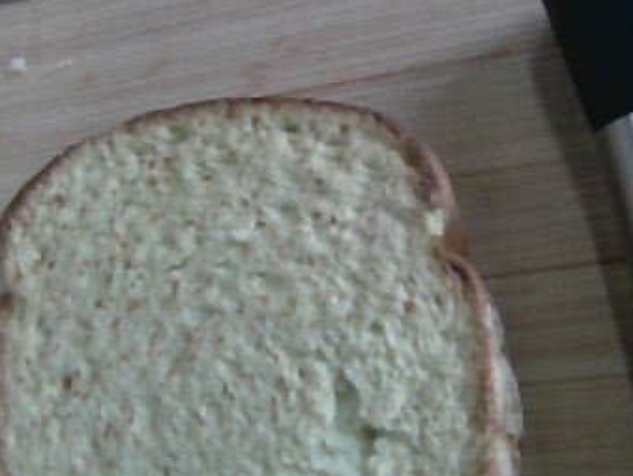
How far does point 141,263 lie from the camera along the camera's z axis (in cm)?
17.3

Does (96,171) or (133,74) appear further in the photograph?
(133,74)

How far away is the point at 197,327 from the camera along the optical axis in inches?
6.57

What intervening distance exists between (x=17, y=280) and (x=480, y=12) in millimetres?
113

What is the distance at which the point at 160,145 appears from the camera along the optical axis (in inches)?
6.91

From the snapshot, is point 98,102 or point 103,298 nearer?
point 103,298

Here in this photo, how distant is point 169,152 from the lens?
0.175m

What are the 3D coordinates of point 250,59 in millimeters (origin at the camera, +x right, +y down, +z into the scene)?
(-16, -42, 204)

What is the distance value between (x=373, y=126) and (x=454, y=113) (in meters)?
0.031

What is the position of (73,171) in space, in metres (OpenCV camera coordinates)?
(-0.049, -0.014, 0.180)

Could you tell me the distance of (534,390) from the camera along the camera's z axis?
0.578ft

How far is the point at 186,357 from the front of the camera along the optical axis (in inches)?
6.56

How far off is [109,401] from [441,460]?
6.5 cm

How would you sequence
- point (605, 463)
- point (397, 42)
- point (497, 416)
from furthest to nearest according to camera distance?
1. point (397, 42)
2. point (605, 463)
3. point (497, 416)

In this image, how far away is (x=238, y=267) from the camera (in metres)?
0.166

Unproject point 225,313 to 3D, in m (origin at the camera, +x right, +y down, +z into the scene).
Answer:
(-0.017, 0.014, 0.165)

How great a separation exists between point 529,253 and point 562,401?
0.031m

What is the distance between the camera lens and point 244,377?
16.3 cm

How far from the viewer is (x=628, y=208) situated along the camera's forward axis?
0.509 ft

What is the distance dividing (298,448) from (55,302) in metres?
0.058

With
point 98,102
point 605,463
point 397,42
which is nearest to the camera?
point 605,463

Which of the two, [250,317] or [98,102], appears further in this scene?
[98,102]

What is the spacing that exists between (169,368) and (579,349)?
0.268 ft
